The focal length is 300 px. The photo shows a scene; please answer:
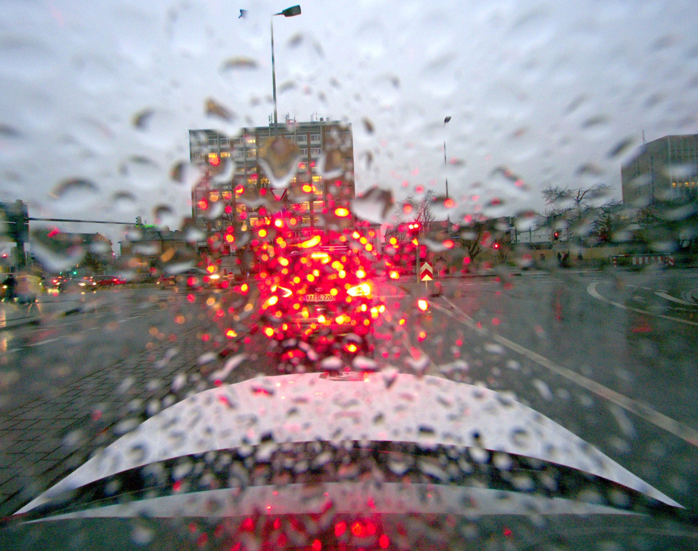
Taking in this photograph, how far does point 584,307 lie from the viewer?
349 inches

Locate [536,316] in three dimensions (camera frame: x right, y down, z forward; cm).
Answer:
(468, 101, 776)

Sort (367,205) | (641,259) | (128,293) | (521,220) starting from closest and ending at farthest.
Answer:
(367,205)
(641,259)
(128,293)
(521,220)

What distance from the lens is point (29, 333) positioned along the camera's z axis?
7745 mm

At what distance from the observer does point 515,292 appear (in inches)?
476

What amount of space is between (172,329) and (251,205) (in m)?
6.63

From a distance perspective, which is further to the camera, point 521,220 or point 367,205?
point 521,220

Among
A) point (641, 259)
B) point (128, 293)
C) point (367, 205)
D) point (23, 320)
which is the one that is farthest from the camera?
point (128, 293)

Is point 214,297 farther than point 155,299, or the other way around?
point 155,299

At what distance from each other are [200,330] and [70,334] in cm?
381

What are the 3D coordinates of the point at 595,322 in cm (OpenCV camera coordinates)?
(545, 101, 688)

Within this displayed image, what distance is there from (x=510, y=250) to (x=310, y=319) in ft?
192

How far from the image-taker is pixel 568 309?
848cm

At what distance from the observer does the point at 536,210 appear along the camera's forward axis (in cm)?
4733

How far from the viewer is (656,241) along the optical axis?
185ft

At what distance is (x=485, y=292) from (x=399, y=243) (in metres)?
3.86

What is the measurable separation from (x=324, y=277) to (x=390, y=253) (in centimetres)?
820

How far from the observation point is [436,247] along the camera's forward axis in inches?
605

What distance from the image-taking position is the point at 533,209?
47.1 meters

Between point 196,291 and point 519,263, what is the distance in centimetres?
4314

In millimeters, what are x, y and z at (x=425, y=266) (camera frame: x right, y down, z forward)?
(3136, -387, 12562)

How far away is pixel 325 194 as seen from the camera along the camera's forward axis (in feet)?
42.0

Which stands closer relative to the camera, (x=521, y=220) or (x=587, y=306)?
(x=587, y=306)
